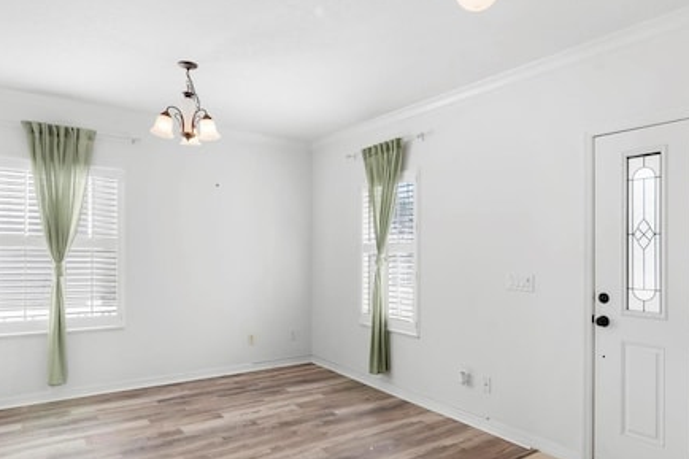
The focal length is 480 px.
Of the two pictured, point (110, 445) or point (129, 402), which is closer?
point (110, 445)

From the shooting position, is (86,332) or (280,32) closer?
(280,32)

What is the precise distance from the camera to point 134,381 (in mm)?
4968

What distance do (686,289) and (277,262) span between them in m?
4.38

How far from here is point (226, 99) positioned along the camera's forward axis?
4553mm

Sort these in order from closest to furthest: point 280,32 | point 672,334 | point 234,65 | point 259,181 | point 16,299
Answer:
point 672,334, point 280,32, point 234,65, point 16,299, point 259,181

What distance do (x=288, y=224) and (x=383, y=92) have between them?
7.79 feet

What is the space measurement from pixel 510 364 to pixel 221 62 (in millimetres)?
3164

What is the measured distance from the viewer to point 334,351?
225 inches

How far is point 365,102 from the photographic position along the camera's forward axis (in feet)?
15.0

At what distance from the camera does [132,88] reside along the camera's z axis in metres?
4.36

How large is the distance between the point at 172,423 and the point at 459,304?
8.63ft

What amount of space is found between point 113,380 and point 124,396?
0.87ft

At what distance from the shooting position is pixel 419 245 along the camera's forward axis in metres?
4.51

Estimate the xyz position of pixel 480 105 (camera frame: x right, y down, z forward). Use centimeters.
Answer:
(113, -101, 394)

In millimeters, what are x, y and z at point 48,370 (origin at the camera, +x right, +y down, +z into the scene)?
(-2742, 1332, 4550)

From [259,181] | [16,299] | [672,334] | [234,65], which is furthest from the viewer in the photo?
[259,181]

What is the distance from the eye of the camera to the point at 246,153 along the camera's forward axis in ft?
19.1

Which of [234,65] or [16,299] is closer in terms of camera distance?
[234,65]

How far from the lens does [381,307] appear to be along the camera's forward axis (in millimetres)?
4826

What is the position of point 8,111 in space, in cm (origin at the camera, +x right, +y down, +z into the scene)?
(-298, -103, 458)

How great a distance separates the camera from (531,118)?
11.6 ft

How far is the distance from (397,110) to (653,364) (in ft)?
10.3
